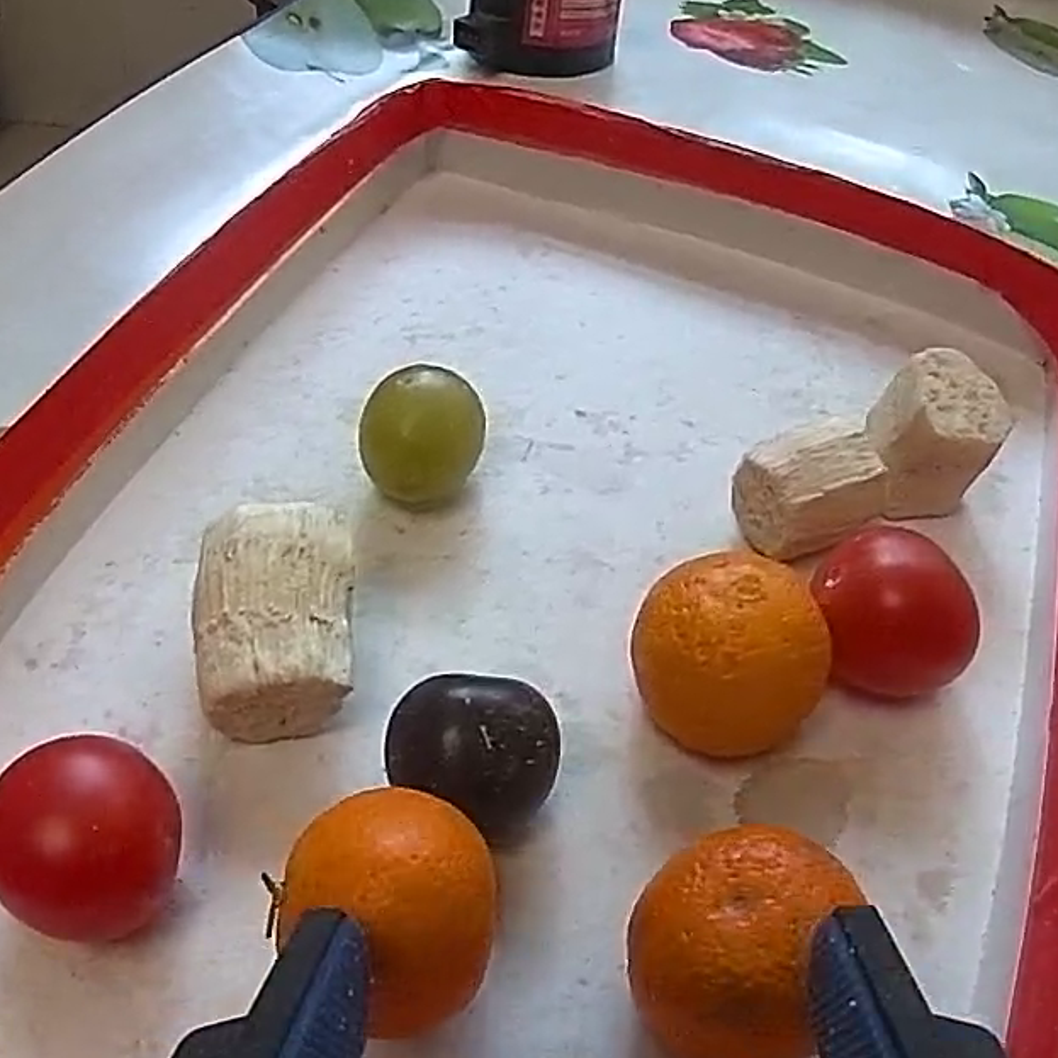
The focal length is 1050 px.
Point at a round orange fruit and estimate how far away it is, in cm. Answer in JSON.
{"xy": [398, 861], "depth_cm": 13.0}
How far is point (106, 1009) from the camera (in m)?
0.146
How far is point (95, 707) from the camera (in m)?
0.177
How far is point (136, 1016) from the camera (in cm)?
14.6
